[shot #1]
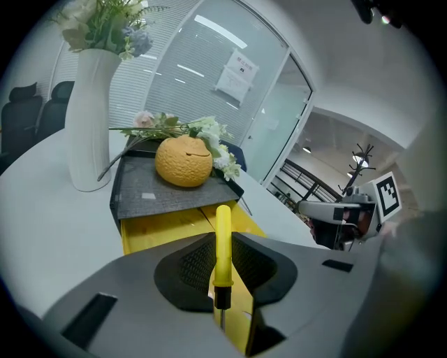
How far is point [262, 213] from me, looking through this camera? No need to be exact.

~314 mm

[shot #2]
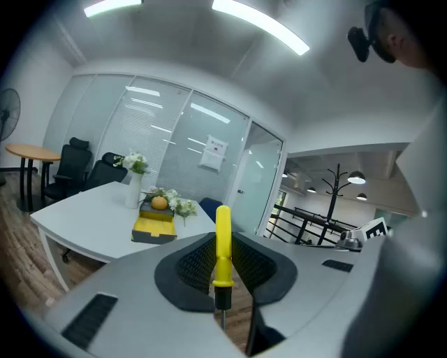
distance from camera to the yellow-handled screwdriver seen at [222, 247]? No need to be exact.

~103 mm

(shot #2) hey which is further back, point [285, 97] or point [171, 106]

point [285, 97]

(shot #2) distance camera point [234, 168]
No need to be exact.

~1742 mm

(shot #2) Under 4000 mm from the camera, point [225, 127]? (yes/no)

yes

